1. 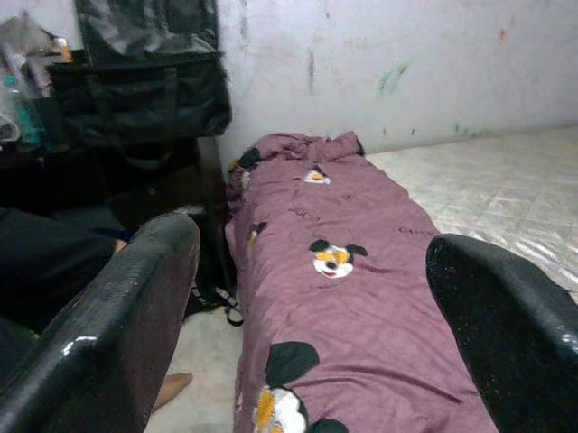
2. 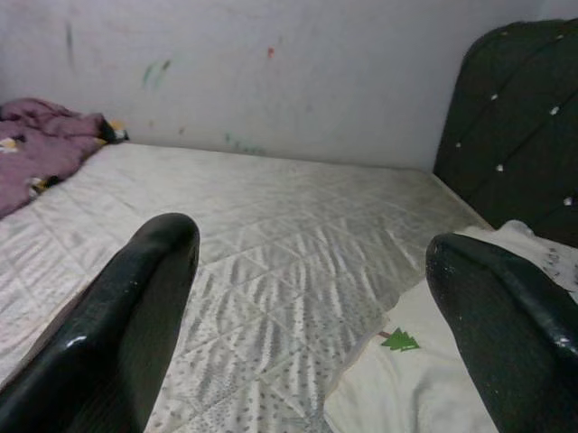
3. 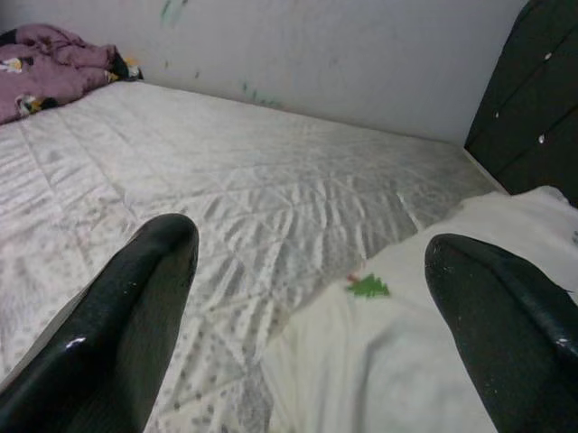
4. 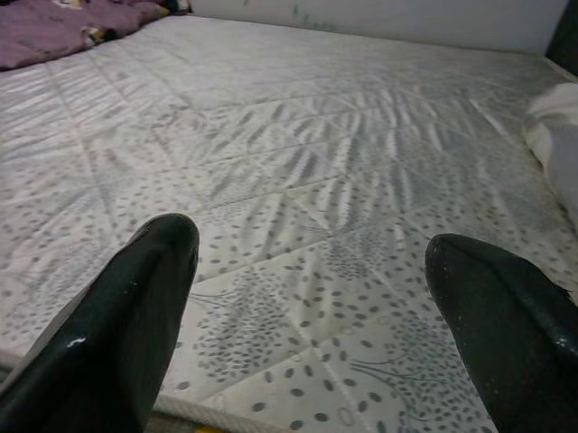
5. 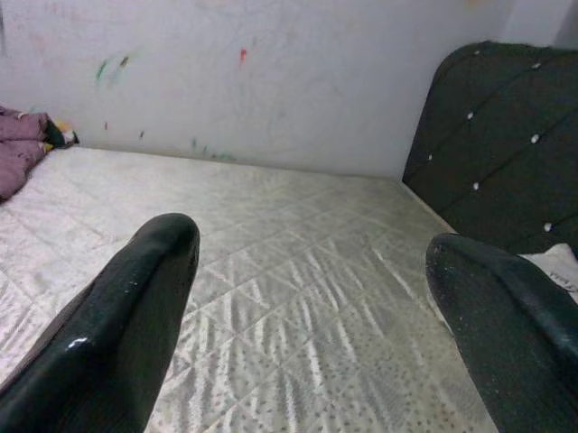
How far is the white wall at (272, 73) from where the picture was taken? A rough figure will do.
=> about 49 inches
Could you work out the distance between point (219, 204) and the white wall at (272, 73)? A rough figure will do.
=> about 20 inches
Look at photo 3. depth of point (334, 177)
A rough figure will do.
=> about 35 inches
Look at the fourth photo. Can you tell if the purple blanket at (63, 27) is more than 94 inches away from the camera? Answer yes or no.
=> no
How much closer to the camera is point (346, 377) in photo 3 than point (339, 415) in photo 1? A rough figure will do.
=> 6 inches
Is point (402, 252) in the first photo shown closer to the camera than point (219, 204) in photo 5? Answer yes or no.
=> yes
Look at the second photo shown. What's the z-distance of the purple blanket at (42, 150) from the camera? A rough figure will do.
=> about 46 inches
